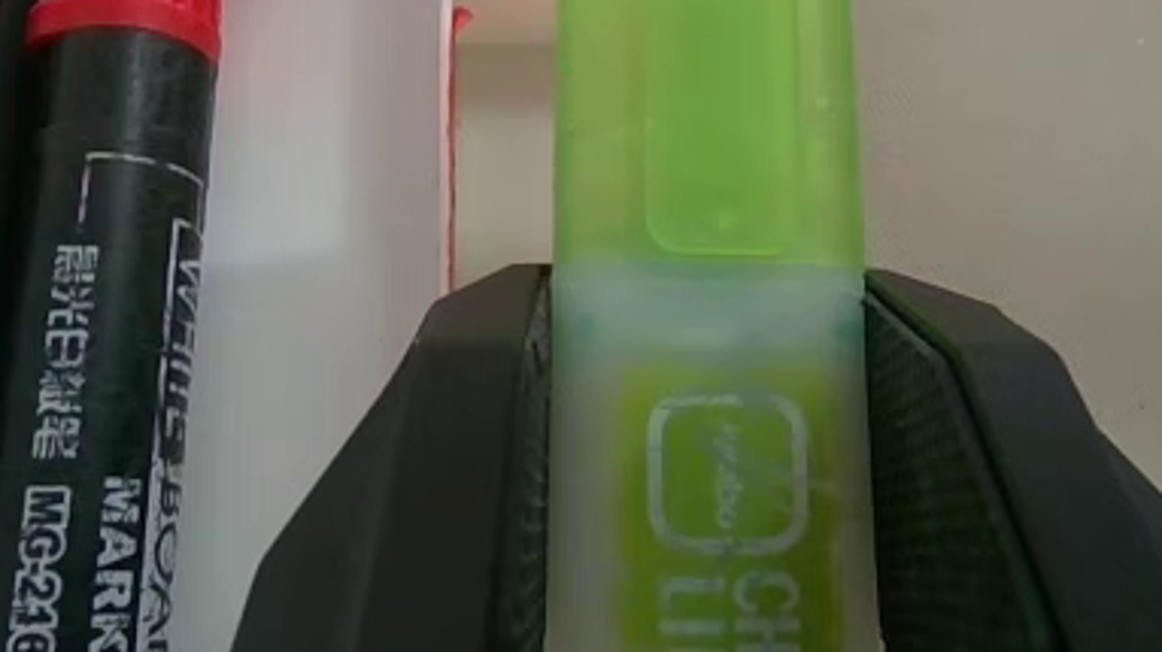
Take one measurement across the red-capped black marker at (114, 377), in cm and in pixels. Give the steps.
Physical size ≈ 1.7 cm
Endpoints: (9, 366), (187, 385)
Size in the image = √((187 − 9)² + (385 − 366)²) = 179 px
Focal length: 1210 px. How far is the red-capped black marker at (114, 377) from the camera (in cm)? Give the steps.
Depth = focal length × physical size / size in the image = 1210 × 1.7 / 179 = 11.5 cm
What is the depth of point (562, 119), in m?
0.10
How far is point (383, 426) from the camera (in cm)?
7.8
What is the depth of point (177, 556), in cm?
12.8
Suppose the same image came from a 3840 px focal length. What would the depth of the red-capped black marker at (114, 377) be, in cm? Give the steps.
Depth = focal length × physical size / size in the image = 3840 × 1.7 / 179 = 36.5 cm
